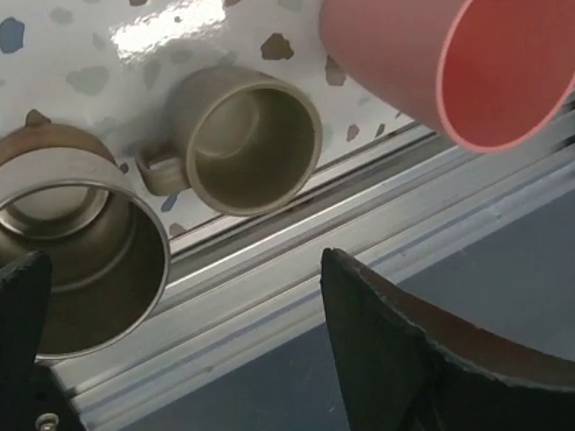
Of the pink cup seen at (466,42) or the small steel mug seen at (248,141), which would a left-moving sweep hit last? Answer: the small steel mug
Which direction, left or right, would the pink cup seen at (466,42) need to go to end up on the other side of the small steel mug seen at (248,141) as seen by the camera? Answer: left
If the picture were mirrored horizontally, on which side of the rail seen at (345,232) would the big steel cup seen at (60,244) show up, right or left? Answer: right
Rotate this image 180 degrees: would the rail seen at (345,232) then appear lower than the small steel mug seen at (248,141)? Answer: no
